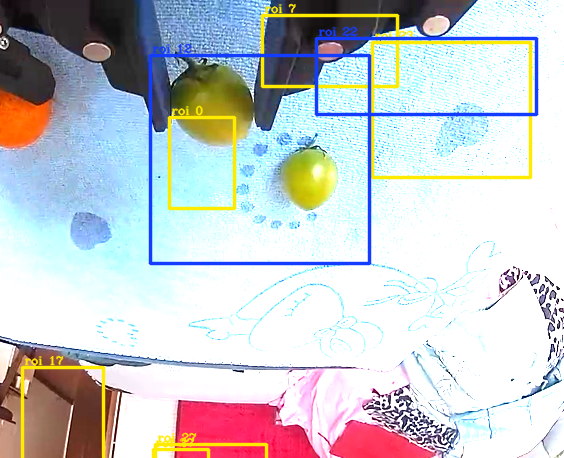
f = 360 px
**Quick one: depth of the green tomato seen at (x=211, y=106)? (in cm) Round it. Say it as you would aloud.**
eleven centimetres

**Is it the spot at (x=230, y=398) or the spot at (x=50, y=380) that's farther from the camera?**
the spot at (x=50, y=380)

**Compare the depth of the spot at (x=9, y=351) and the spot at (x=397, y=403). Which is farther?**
the spot at (x=9, y=351)

